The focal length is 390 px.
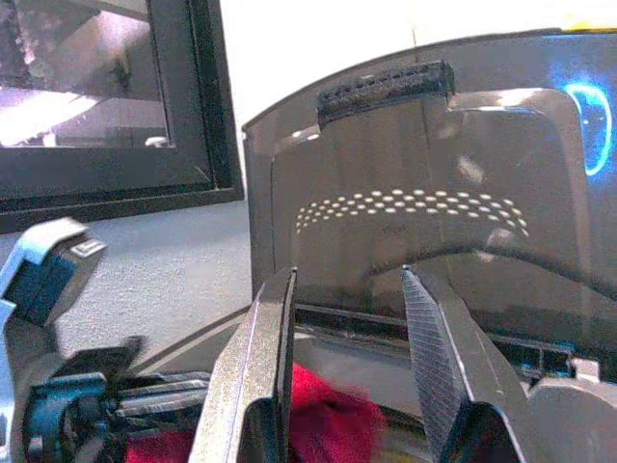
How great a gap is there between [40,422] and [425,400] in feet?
0.628

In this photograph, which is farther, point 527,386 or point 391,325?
point 391,325

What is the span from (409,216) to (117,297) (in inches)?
16.55

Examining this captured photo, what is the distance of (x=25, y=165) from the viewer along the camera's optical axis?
49.5 cm

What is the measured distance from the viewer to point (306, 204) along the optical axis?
0.499 metres

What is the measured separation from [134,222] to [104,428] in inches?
17.11

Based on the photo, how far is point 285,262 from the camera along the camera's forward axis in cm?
52.9

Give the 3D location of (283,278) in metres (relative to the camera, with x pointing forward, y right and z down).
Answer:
(0.100, -0.007, 0.013)

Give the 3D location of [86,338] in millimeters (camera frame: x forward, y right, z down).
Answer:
(509, -292, 147)

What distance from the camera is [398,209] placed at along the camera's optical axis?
1.370ft

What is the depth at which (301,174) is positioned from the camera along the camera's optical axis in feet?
1.634

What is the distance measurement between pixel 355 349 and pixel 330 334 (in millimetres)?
43

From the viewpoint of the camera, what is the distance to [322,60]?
0.636 metres

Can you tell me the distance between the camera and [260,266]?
55.7cm

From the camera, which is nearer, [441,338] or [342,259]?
[441,338]

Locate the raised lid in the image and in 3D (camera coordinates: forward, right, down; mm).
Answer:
(405,194), at (410, 100, -33)

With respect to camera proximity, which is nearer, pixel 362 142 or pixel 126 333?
pixel 362 142

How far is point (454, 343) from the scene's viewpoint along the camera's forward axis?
7.6cm
